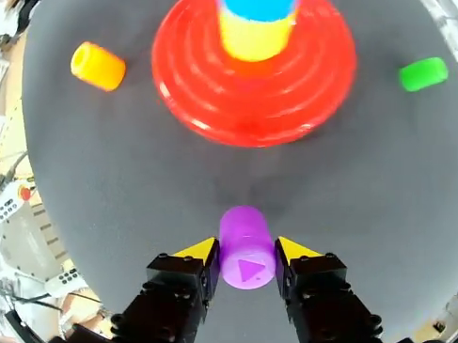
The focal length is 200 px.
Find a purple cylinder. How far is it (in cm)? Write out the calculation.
Location: (244, 233)
Opposite edges: (220, 249), (274, 246)
Apparent span = sqrt((274 - 220)^2 + (249 - 246)^2) = 54 px
Physical span ≈ 3.0 cm
Depth = focal length * physical span / apparent span = 200 * 3.0 / 54 = 11.1 cm
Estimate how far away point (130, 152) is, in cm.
16.4
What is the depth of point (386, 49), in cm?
15.5
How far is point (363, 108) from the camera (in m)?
0.163
